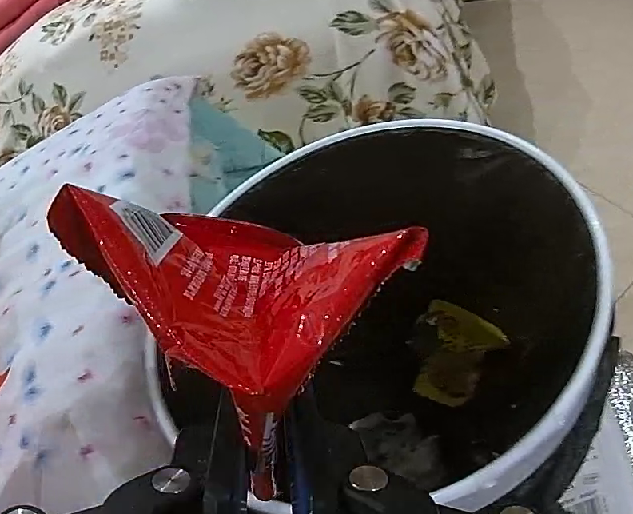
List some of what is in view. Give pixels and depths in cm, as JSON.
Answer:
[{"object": "yellowish scrap", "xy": [454, 348], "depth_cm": 32.3}, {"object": "white-rimmed trash bin", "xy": [598, 268], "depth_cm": 15.8}, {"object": "red snack wrapper", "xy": [250, 296], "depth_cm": 9.2}]

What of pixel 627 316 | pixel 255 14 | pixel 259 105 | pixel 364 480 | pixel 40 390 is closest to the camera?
pixel 364 480

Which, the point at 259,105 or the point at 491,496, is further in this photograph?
the point at 259,105

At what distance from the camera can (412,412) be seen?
0.325m

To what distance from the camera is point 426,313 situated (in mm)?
342

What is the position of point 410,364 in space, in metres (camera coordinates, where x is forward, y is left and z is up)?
(0.341, -0.068, -0.076)

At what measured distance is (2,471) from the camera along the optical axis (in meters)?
0.161

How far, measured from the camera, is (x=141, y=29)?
2.858 ft

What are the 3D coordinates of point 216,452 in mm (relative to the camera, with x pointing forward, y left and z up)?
(83, 17, -35)

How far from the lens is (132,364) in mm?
191

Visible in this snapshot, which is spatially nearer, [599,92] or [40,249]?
[40,249]

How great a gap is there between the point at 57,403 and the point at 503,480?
17.2 cm

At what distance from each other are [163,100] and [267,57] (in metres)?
0.487

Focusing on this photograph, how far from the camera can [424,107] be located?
78.3 cm

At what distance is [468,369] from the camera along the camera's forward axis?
321 mm

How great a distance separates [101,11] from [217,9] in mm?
335

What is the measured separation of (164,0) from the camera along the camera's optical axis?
84.6 cm

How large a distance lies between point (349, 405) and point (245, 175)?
249 mm
